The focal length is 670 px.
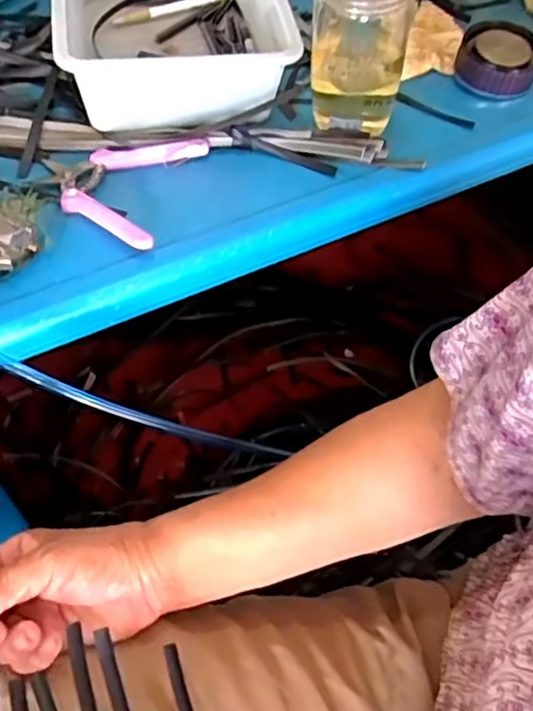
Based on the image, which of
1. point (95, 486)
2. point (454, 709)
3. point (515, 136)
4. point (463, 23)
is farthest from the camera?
point (95, 486)

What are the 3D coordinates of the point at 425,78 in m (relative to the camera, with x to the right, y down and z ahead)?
(0.159, -0.277, 0.662)

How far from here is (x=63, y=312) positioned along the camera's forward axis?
0.475 meters

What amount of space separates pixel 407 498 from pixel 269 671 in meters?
0.136

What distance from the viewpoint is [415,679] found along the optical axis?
0.428m

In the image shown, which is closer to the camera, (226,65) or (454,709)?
(454,709)

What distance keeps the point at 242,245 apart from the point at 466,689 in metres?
0.333

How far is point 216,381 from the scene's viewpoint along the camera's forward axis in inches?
39.78

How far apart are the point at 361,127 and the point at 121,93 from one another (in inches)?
8.28

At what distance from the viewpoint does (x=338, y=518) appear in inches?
16.42

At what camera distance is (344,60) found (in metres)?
0.539

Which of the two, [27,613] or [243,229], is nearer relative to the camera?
[27,613]

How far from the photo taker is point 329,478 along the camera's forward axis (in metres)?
0.414

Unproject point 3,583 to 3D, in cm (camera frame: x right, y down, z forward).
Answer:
(-14.9, 12.8, 37.5)

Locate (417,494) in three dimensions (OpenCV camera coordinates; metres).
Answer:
(0.093, 0.085, 0.414)

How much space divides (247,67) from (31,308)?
27.1 centimetres

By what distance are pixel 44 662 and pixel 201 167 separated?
39.6cm

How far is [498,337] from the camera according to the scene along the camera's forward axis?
0.341 m

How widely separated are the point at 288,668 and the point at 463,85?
54.0 cm

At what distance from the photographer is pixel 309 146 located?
57.0cm

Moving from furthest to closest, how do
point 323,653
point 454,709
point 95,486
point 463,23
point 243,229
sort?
point 95,486 > point 463,23 > point 243,229 > point 323,653 > point 454,709

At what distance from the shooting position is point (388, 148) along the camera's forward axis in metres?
0.584

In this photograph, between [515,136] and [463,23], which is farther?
[463,23]
